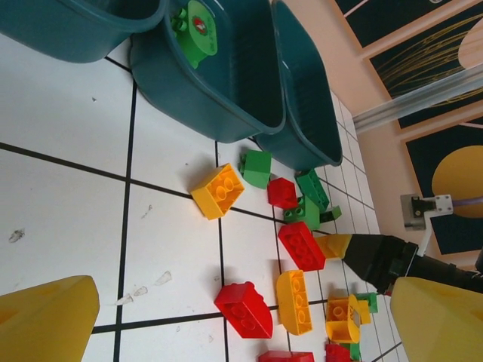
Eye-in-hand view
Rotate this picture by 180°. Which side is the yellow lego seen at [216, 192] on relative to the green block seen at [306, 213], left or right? right
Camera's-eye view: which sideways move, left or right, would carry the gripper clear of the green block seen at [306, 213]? left
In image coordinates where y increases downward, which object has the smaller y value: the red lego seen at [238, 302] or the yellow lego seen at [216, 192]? the yellow lego
